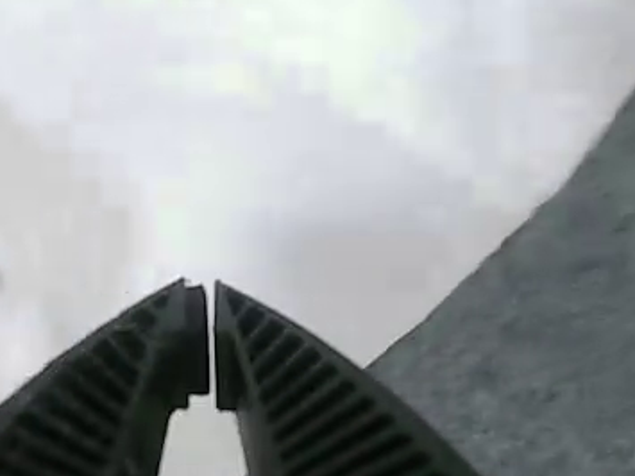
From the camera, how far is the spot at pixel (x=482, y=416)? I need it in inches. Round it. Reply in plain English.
I'd estimate 8 inches.
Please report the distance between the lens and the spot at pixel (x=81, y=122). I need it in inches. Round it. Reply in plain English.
Depth: 6 inches.
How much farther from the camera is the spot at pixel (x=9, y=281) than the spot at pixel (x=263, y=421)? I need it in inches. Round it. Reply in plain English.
Approximately 2 inches.
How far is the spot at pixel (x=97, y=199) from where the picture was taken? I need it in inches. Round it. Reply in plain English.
Approximately 6 inches.
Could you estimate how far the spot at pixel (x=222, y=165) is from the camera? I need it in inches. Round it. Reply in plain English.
I'd estimate 6 inches.
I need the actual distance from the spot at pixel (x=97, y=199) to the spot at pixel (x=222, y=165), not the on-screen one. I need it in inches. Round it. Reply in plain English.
Roughly 1 inch.
